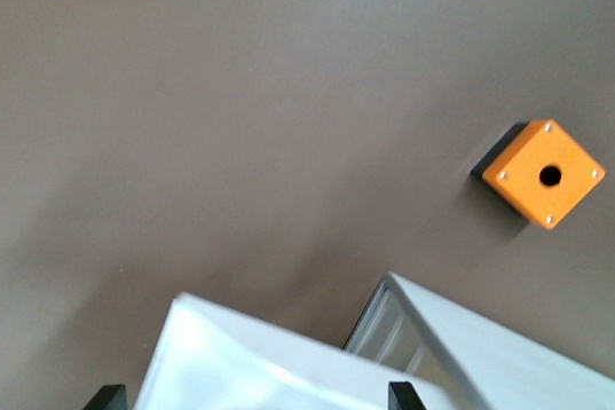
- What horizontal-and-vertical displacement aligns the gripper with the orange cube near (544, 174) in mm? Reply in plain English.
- About 259 mm right and 81 mm up.
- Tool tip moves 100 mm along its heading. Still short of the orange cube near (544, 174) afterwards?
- Yes.
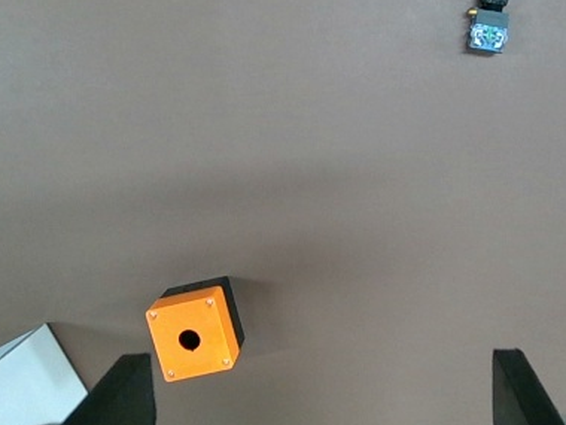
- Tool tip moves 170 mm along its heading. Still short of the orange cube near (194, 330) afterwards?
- Yes.
